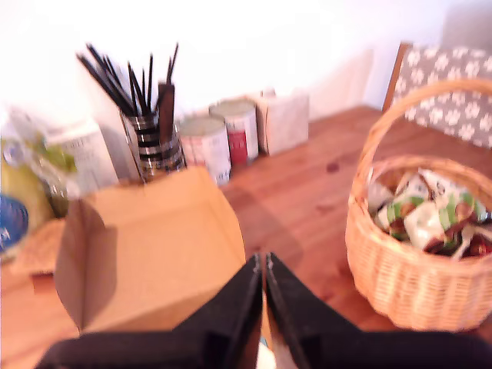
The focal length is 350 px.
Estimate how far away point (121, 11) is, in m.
0.57
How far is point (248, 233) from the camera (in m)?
0.57
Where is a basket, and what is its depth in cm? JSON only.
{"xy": [426, 291], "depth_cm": 35.7}
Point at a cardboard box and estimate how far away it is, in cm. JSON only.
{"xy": [149, 251], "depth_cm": 48.1}
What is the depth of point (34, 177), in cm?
52.6
